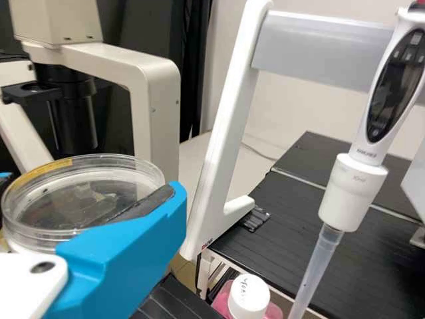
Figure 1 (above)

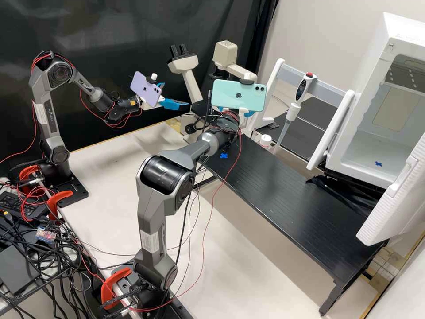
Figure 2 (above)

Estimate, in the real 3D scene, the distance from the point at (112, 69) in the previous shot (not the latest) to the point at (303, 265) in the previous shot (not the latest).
Approx. 309 millimeters.
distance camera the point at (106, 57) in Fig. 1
Approx. 262 millimeters.
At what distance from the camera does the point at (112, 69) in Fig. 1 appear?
Approx. 260 millimeters.
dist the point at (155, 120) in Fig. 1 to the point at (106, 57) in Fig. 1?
Approx. 69 millimeters.
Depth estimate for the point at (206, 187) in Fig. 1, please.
Approx. 319 millimeters.
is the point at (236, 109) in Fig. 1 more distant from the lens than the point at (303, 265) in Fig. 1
Nope.
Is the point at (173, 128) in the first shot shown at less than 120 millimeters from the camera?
Nope.
